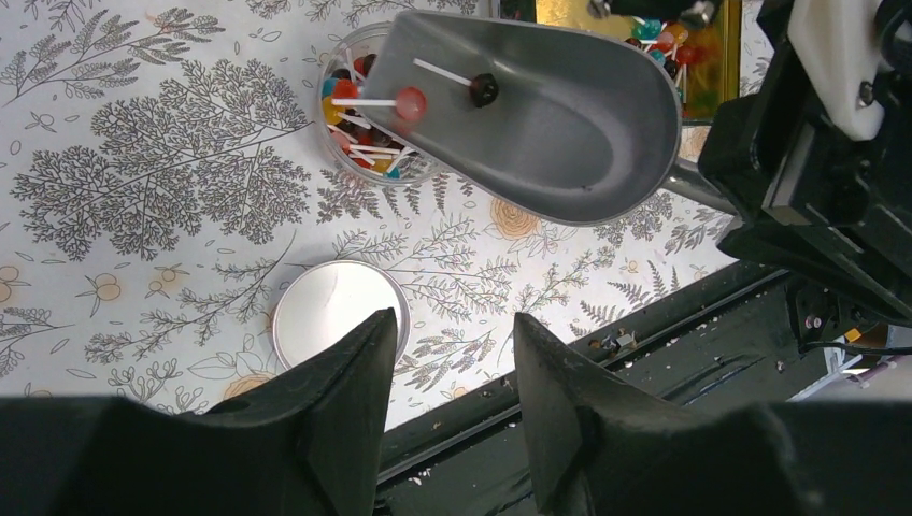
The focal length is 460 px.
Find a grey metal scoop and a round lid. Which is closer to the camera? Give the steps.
Grey metal scoop: pixel (568, 147), depth: about 22.4 cm
Round lid: pixel (343, 289), depth: about 29.8 cm
Comparison: 22.4 < 29.8
Answer: grey metal scoop
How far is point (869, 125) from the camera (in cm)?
9.5
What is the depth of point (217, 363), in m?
0.277
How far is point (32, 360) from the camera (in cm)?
24.5
